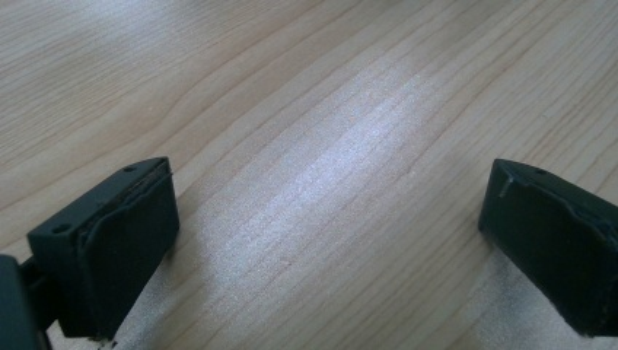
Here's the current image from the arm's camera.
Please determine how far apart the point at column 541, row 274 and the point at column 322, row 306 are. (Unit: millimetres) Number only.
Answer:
54
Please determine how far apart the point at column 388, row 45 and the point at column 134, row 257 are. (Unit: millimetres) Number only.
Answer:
115
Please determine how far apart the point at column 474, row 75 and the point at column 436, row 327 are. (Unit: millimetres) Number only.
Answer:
93
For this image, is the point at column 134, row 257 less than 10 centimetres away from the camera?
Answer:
Yes
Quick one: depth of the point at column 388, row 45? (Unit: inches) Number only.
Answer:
5.0
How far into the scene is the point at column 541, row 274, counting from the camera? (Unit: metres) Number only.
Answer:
0.066
